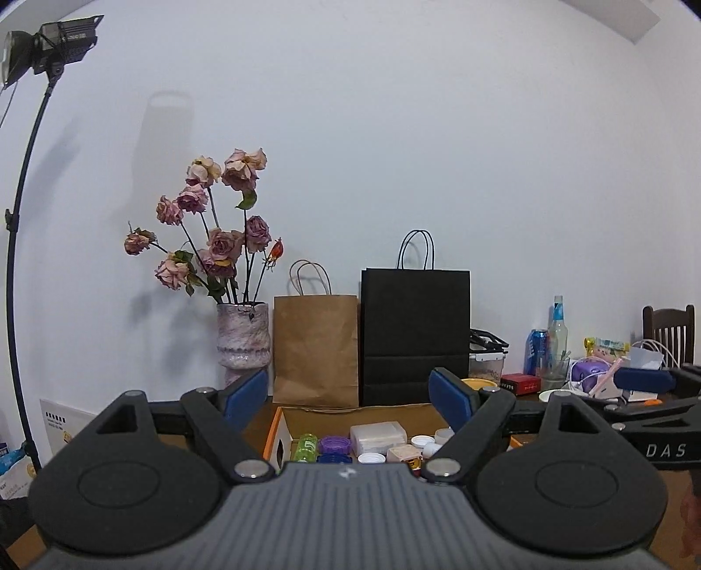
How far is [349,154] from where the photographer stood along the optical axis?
2.725ft

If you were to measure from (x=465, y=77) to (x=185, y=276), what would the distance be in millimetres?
1002

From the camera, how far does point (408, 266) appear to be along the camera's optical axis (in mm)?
838

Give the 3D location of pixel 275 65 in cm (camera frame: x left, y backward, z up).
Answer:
(23.0, -81.8, 70.7)

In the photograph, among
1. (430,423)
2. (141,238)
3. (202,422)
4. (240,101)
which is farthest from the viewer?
(240,101)

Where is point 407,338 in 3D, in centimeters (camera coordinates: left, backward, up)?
(-13.1, -72.9, -10.2)

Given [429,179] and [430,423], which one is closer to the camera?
[430,423]

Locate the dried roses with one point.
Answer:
[219, 224]

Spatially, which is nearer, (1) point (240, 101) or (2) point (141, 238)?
(2) point (141, 238)

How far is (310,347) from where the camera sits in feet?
2.508

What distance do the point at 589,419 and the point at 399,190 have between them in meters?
0.829

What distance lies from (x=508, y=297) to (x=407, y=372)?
1.253 ft

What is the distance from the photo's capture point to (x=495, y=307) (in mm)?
853

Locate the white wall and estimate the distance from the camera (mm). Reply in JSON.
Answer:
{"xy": [394, 154], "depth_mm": 836}

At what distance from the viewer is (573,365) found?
2.266 feet

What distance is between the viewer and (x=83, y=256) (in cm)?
79.1

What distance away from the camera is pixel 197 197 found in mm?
565

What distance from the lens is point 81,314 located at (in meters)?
0.791

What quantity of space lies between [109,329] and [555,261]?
1.381m
